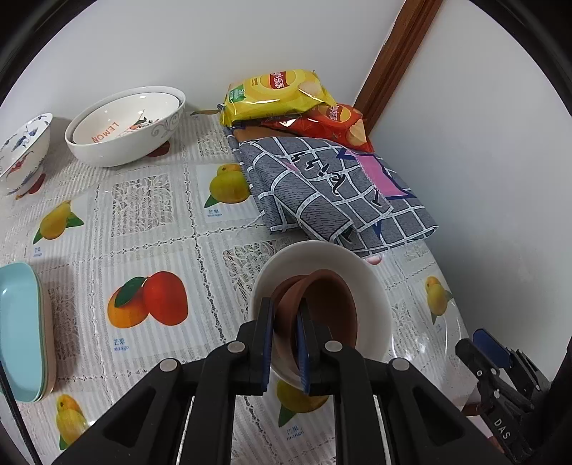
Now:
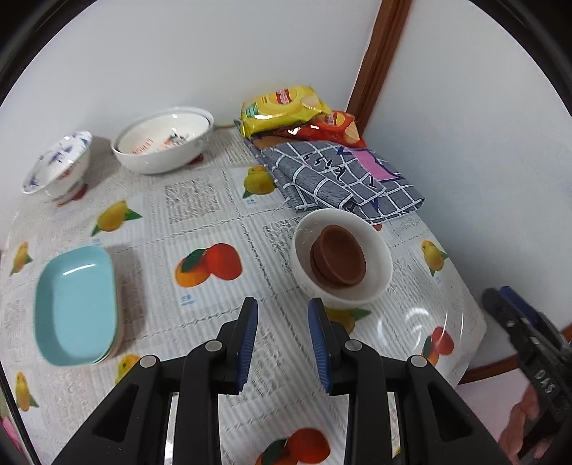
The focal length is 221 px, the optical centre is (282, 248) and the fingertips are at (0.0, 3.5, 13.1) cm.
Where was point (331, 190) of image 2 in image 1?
[322, 212]
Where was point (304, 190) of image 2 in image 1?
[285, 205]
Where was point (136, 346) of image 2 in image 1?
[70, 387]
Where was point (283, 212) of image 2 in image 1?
[254, 231]
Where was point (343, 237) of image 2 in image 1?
[329, 284]
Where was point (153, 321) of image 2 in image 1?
[85, 363]
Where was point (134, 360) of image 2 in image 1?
[70, 401]
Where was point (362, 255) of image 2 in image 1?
[354, 310]
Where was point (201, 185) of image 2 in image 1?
[156, 186]
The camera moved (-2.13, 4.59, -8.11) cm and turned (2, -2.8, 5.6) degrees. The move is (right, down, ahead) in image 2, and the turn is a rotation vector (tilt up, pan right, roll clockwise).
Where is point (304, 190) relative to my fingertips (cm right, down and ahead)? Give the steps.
In image 1: (285, 205)
Lens distortion: too large to triangulate
Depth ≈ 30.0 cm
Right of the camera ≈ 3.0 cm
Down from the camera ≈ -8.2 cm
Offset = (right, down, depth) - fingertips = (3.0, -8.2, 30.0) - (0.0, 3.5, 13.1) = (3.0, -11.7, 16.9) cm
Between the fingers? no
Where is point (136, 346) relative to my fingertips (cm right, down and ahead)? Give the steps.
In image 1: (70, 387)
Lens distortion: too large to triangulate
Depth ≈ 18.4 cm
Right of the camera ≈ -15.9 cm
Down from the camera ≈ 10.6 cm
Offset = (right, down, depth) - fingertips = (-15.9, 10.6, 18.4) - (0.0, 3.5, 13.1) = (-15.9, 7.1, 5.3) cm
Between the fingers? no
